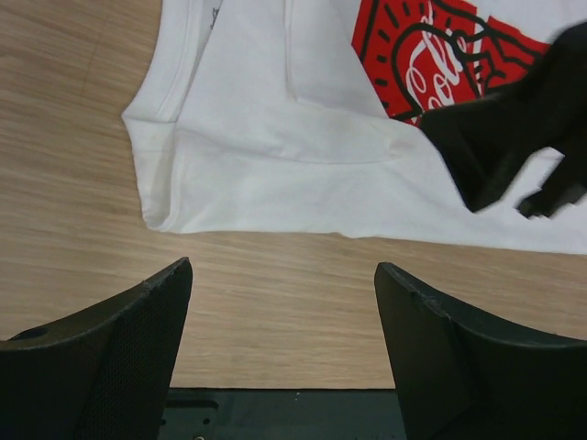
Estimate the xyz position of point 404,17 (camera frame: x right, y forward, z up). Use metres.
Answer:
(0.107, 0.345, 0.198)

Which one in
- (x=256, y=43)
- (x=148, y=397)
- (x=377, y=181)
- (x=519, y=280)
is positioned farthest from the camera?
(x=519, y=280)

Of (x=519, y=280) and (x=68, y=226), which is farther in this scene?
(x=519, y=280)

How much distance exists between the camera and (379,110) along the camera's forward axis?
1.154 ft

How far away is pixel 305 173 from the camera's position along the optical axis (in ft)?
1.10

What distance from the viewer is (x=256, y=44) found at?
11.79 inches

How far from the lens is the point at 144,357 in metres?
0.10

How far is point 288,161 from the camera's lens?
0.33m

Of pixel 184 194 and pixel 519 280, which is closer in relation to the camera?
pixel 184 194

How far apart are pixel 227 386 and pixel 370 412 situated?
18.2cm

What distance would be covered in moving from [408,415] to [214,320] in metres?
0.25

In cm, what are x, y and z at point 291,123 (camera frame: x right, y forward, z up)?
(-0.3, 32.3, 8.9)

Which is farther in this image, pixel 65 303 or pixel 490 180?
pixel 65 303

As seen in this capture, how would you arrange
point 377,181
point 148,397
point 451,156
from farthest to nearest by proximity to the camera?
point 377,181 → point 451,156 → point 148,397

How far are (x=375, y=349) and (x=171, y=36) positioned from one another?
0.37 meters

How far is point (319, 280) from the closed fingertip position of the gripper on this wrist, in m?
0.22

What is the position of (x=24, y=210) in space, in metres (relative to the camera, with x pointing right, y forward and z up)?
(-0.197, 0.260, 0.009)

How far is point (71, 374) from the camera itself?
6.5 cm

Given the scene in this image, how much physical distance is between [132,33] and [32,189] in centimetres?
13.6

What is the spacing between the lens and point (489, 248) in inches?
17.68

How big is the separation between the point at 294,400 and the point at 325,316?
0.10 m

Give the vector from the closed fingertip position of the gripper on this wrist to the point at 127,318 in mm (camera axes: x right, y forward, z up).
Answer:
(-37, -62, -5)

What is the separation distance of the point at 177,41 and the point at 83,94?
0.08m

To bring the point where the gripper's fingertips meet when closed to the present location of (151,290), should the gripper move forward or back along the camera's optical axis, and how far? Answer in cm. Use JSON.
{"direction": "back", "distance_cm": 4.5}

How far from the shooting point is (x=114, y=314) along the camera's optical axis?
8.6 cm

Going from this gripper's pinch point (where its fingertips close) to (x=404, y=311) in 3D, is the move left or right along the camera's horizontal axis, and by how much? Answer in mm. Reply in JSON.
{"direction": "right", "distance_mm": 37}

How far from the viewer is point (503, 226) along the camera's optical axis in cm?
45.0
